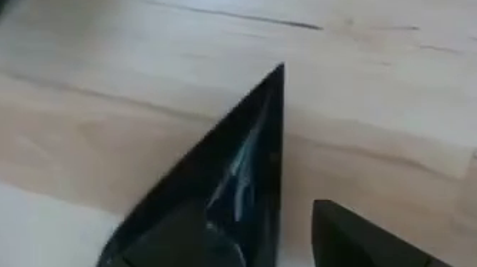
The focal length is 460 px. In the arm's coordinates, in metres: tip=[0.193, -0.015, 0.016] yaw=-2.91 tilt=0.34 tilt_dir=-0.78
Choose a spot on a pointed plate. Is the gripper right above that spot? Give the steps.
Pointed plate: at (237, 164)
Where the gripper would land: (264, 204)
Error right in the picture: about -0.007 m
Error up in the picture: about 0.011 m
Picture right, in the arm's axes = (cos(yaw), sin(yaw)) = (cos(-2.91), sin(-2.91)) = (-0.973, -0.230)
Picture up, in the arm's axes = (-sin(yaw), cos(yaw)) = (0.230, -0.973)
Move = error right * picture right + error up * picture up = -0.007 * (-0.973, -0.230) + 0.011 * (0.230, -0.973) = (0.009, -0.009) m
New position = tip + move = (0.193, -0.015) + (0.009, -0.009) = (0.202, -0.024) m
Length of the move = sqrt(0.009^2 + (-0.009)^2) = 0.013 m
Lined up (within 0.02 m)? 0.013 < 0.02, so yes
